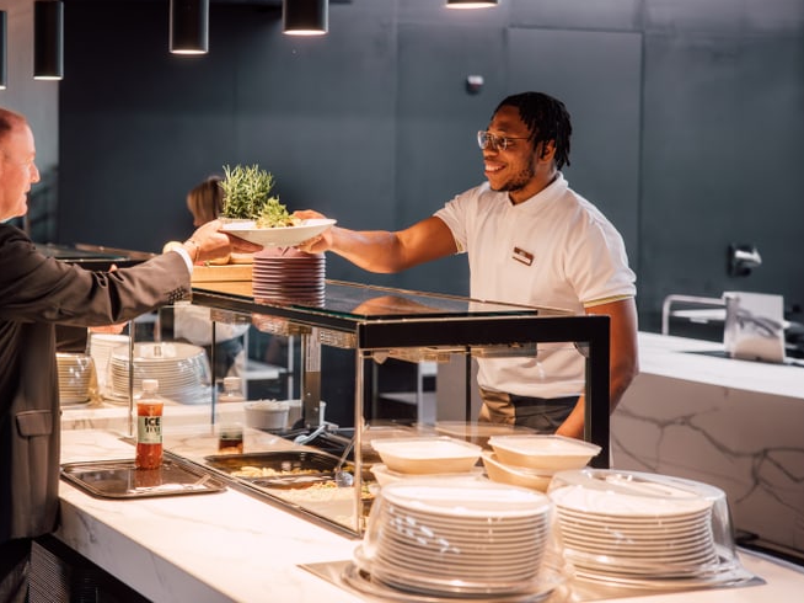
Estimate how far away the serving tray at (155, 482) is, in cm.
268.6
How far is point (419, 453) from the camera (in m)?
2.094
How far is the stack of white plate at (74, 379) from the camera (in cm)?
363.9
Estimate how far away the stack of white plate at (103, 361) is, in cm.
371.7
